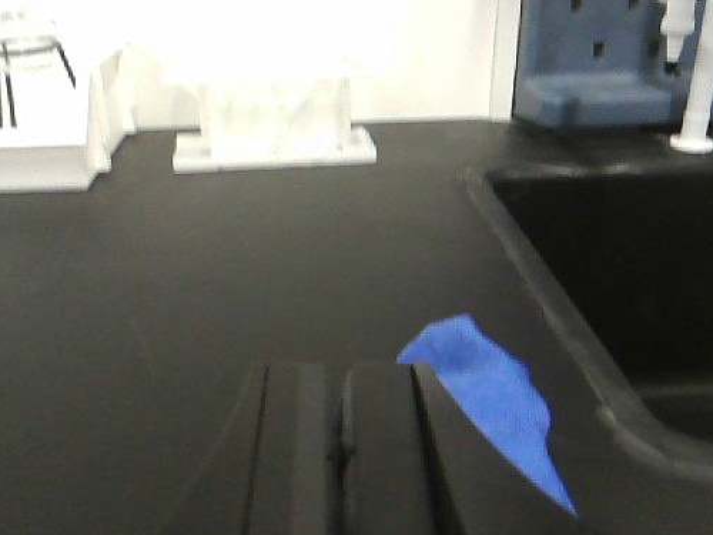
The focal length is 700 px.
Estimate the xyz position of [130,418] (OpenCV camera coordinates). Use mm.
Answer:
(-125, 84, 397)

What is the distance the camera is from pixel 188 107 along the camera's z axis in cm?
87.6

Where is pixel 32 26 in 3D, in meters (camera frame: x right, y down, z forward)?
(-0.313, -0.233, 0.671)

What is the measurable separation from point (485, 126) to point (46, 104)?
502mm

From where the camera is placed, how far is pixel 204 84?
28.04 inches

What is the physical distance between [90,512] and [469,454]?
0.299 metres

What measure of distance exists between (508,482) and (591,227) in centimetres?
71.8

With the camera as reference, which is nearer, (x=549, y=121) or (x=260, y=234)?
(x=260, y=234)

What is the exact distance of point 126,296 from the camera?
0.514 metres

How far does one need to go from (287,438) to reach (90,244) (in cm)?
54.1

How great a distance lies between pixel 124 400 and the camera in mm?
411

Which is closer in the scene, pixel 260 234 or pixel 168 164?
pixel 260 234

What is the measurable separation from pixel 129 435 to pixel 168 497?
5.4cm

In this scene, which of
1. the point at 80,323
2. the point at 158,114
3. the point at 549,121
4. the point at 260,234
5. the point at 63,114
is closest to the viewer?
the point at 80,323

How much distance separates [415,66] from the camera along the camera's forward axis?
34.57 inches

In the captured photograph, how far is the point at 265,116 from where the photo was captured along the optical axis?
0.751 metres

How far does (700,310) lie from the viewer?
81.8cm

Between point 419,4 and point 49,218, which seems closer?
point 49,218

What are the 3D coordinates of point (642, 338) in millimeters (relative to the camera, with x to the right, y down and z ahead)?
(325, 80, 829)

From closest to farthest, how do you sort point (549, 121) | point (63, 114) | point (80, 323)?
point (80, 323), point (63, 114), point (549, 121)

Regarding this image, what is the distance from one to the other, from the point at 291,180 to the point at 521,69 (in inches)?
13.51

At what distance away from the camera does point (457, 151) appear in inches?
31.18

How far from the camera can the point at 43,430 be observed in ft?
1.276
